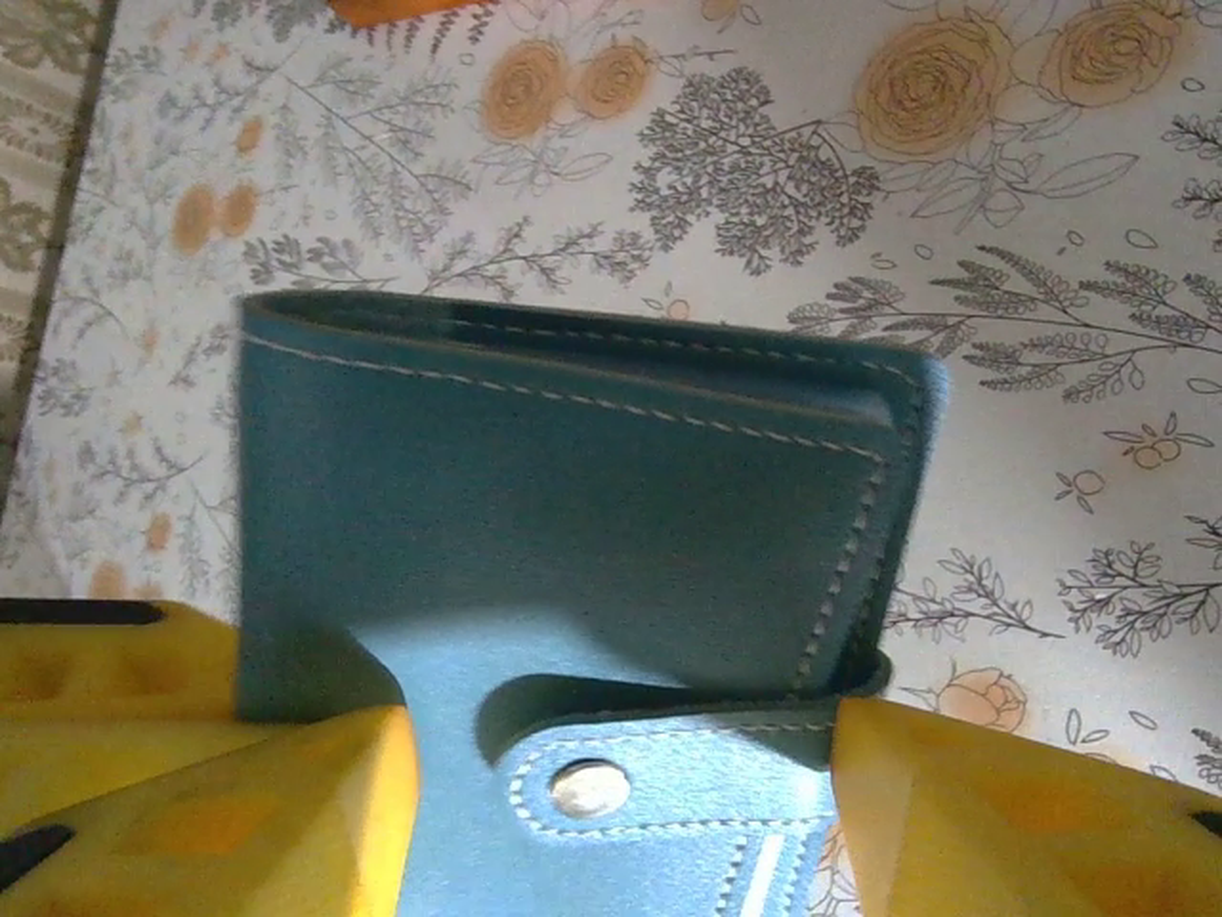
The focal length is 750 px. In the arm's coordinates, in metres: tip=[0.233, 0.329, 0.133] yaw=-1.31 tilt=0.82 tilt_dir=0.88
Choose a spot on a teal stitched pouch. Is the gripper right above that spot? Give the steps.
Teal stitched pouch: at (600, 539)
Spot straight below the gripper: (626, 742)
Gap right in the image ~ 0.006 m, ignoring height (the point only appears left of the landing spot because of the viewpoint)
Gap up in the image ~ 0.024 m
Image right, in the arm's axes = (cos(yaw), sin(yaw)) = (cos(-1.31), sin(-1.31)) = (0.258, -0.966)
Image up, in the arm's axes = (-sin(yaw), cos(yaw)) = (0.966, 0.258)
Move = gap right * image right + gap up * image up = 0.006 * (0.258, -0.966) + 0.024 * (0.966, 0.258) = (0.025, 0.000) m
Target = tip + move = (0.233, 0.329) + (0.025, 0.000) = (0.258, 0.329) m
Distance to move = sqrt(0.025**2 + 0.000**2) = 0.025 m
Lined up (within 0.02 m)? 0.025 >= 0.02, so no
